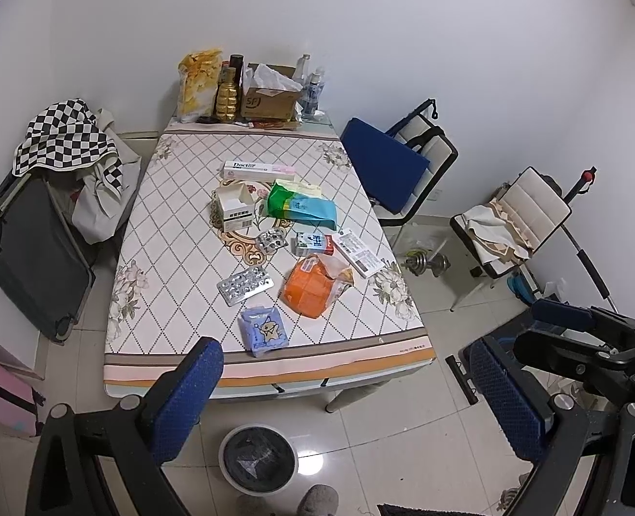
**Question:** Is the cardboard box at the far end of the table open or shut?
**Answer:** The cardboard box is open, with white tissue sticking out of it.

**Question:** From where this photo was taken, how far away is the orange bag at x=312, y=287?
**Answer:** About 58.3 centimeters

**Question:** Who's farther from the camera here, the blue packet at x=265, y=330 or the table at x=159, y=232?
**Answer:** The table

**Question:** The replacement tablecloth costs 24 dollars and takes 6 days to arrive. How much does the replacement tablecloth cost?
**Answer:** 24 dollars

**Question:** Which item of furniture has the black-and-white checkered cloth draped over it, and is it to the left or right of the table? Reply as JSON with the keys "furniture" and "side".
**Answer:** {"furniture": "chair", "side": "left"}

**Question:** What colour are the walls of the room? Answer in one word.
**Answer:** White

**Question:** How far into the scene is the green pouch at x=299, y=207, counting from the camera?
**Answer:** About 74.3 centimeters

